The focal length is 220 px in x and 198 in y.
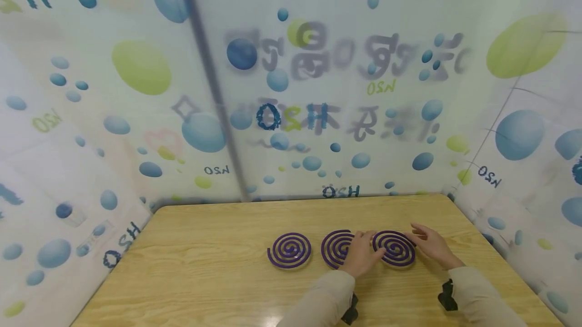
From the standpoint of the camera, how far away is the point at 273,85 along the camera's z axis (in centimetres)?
55.3

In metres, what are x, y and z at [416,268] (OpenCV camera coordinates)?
(0.290, 0.282, 0.519)

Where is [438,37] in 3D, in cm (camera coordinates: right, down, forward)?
(31.8, -31.1, 48.2)

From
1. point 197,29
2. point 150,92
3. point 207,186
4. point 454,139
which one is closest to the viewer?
point 197,29

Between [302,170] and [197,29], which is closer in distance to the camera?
[197,29]

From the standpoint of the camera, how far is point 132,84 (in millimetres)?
518

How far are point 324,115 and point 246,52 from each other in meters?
0.255

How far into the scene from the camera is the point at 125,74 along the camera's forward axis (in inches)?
19.68

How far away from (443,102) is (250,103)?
20.03 inches

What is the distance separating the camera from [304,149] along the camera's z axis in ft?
2.157

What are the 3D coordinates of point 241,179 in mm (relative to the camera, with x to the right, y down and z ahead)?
(-177, 61, 706)

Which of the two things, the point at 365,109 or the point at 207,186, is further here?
the point at 207,186

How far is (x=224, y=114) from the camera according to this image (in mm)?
569

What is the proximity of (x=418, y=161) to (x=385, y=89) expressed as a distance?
0.885 feet

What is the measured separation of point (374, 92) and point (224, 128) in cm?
40.7

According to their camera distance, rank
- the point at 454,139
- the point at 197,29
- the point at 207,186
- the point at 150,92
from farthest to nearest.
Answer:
the point at 207,186 > the point at 454,139 > the point at 150,92 > the point at 197,29

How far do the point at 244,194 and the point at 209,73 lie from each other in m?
0.426

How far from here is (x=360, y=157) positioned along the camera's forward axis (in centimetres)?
66.4

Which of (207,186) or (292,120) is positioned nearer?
(292,120)

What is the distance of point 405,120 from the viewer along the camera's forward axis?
0.592 m

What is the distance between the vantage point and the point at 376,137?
2.062 ft

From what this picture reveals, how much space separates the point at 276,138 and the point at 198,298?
0.481 m

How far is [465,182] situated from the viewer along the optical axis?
2.160ft
